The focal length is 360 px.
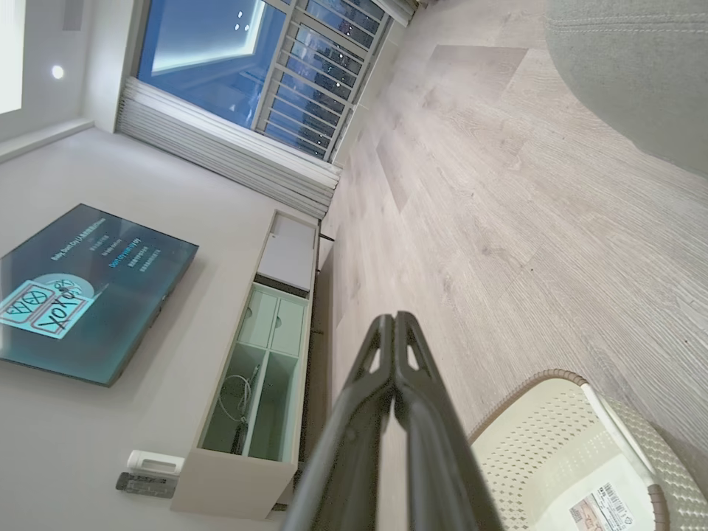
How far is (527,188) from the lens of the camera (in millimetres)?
869

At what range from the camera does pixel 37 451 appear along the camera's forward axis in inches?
50.94

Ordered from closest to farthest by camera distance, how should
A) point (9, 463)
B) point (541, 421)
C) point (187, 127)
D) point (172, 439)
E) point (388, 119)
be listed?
point (541, 421) → point (9, 463) → point (172, 439) → point (388, 119) → point (187, 127)

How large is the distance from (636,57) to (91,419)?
1.84 metres

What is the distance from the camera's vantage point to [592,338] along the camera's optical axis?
56.9 centimetres

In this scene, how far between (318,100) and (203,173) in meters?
1.41

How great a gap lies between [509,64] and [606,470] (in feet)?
3.95

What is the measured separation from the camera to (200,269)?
8.079ft

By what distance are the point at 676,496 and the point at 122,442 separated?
1659 millimetres

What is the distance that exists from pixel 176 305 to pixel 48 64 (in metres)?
2.47

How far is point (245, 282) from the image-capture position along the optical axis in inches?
99.40

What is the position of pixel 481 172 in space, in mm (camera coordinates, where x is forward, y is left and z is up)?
(1118, -401, 289)

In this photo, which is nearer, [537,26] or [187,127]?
[537,26]

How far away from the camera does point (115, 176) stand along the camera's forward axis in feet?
9.86

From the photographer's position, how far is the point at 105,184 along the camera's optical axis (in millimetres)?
2835

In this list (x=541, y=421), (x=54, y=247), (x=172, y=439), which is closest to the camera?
(x=541, y=421)

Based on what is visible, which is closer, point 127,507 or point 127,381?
point 127,507

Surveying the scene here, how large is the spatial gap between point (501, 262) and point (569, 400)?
453 mm

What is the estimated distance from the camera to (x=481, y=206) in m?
1.05

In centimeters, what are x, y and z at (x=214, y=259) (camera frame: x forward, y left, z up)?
(261.5, 94.1, 3.5)

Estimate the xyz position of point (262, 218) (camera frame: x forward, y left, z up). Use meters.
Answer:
(3.441, 0.821, 0.421)

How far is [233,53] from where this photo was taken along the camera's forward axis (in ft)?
12.38
